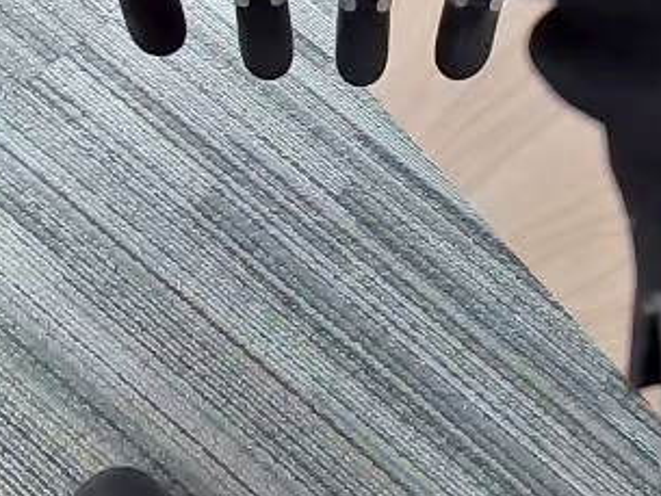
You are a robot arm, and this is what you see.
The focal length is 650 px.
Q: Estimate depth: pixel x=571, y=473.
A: 0.471 m
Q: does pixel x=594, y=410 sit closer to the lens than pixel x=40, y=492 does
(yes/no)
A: No
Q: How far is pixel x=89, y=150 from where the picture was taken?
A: 0.473 m
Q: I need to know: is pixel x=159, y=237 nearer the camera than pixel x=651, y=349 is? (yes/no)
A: No
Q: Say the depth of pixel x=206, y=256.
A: 0.465 m
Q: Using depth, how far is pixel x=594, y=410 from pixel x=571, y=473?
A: 0.048 m
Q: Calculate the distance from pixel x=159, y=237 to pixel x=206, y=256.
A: 0.036 m
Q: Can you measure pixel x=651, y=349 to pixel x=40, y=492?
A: 0.417 m
